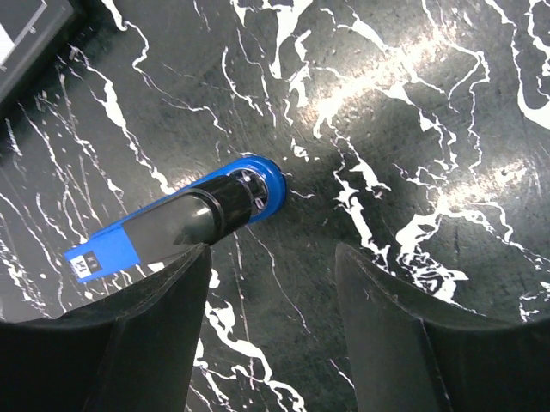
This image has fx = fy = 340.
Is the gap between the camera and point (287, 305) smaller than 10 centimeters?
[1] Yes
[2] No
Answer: [2] No
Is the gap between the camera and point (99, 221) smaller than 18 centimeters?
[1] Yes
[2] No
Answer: [2] No
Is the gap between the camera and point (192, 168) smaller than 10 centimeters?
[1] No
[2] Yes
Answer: [1] No
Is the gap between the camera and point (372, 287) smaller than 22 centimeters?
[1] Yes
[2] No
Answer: [1] Yes
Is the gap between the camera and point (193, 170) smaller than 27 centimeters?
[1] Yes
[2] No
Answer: [1] Yes
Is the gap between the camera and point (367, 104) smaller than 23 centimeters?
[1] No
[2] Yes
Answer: [2] Yes
